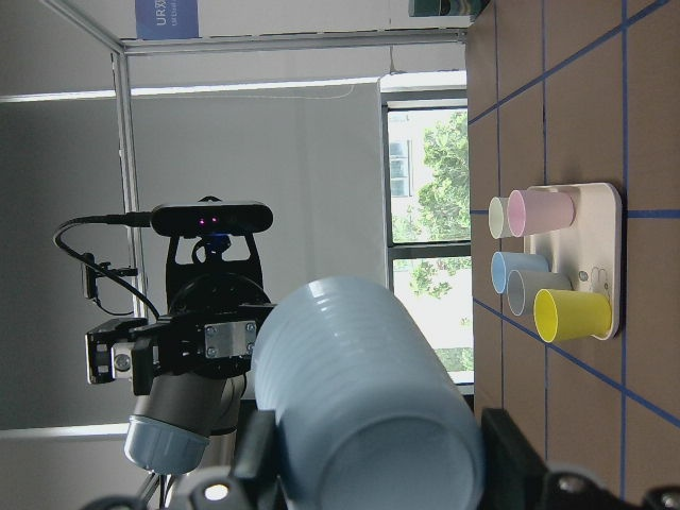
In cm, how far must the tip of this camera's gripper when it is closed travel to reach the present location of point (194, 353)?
16.0

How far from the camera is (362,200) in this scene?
7.659 ft

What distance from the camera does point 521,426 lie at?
3.501 feet

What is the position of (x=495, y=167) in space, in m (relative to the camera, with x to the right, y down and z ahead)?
(0.344, -0.195, 1.131)

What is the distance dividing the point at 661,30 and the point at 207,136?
2.025 metres

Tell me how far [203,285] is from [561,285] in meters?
0.639

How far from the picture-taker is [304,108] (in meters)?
2.279

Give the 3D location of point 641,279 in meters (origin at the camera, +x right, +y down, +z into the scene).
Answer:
(0.370, 0.035, 0.615)

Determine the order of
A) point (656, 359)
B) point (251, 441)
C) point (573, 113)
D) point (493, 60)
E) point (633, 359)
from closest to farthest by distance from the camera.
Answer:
point (251, 441) → point (656, 359) → point (633, 359) → point (573, 113) → point (493, 60)

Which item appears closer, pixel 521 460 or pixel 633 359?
pixel 521 460

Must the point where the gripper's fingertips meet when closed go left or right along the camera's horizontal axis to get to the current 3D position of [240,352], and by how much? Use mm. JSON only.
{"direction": "left", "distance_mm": 73}

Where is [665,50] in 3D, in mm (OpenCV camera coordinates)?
(357, -226, 546)

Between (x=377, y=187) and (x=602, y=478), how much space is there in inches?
68.49

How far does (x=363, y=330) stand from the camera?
0.494 feet

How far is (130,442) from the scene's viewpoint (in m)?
0.446

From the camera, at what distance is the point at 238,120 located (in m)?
2.281

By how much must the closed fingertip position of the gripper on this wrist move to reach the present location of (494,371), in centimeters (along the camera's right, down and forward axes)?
(35.9, 23.8, 106.6)

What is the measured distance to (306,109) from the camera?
2.279 m

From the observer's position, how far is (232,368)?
1.078 feet

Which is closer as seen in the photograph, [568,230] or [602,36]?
[602,36]

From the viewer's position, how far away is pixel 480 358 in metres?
1.341

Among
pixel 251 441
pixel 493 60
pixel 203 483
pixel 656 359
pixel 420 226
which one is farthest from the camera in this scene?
pixel 420 226

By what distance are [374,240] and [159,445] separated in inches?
76.90

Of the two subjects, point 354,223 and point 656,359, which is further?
point 354,223

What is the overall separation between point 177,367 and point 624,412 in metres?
0.629

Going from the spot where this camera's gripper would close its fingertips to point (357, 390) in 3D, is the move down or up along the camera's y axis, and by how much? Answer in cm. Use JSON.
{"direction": "up", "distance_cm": 2.5}

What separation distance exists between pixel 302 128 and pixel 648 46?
1834 millimetres
